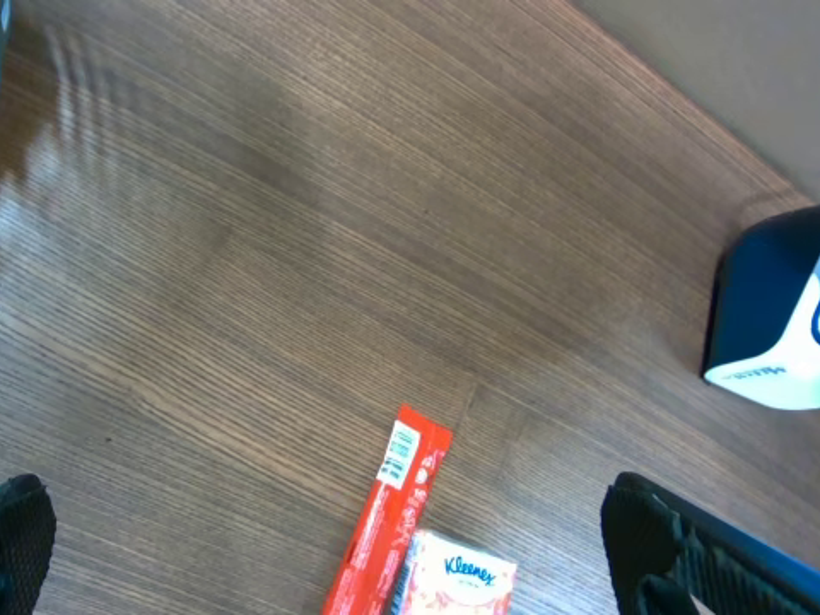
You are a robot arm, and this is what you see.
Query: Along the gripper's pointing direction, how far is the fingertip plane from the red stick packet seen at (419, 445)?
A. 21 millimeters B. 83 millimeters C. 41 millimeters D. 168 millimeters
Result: D.
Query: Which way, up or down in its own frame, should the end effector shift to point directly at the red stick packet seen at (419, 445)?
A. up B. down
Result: B.
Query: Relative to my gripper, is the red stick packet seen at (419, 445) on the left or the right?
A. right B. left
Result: A.
